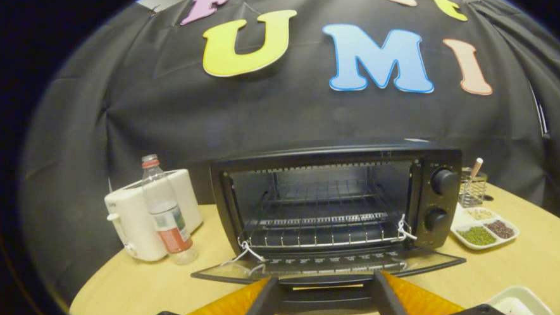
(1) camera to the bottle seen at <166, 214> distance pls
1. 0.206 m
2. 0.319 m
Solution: 2
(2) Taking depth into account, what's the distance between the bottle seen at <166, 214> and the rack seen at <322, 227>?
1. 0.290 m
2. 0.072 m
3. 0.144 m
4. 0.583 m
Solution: 1
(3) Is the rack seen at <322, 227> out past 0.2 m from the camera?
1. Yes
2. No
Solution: 1
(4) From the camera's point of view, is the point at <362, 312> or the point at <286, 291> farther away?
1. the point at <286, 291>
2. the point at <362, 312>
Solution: 1
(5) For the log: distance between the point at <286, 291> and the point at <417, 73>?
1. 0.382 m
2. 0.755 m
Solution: 2
